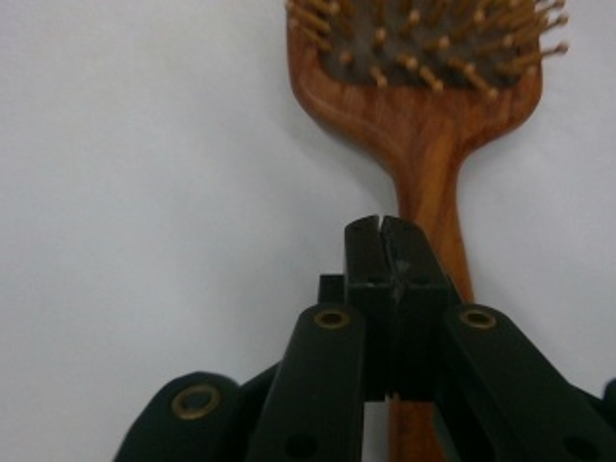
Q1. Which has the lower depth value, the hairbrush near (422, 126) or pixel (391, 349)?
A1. pixel (391, 349)

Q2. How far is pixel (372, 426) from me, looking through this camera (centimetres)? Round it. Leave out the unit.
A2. 10

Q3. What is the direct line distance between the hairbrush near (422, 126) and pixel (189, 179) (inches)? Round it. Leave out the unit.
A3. 3

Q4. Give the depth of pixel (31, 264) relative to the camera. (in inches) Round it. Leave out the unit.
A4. 5

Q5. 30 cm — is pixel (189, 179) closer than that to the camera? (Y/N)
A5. Y

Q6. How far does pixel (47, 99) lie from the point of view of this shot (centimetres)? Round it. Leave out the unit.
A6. 13

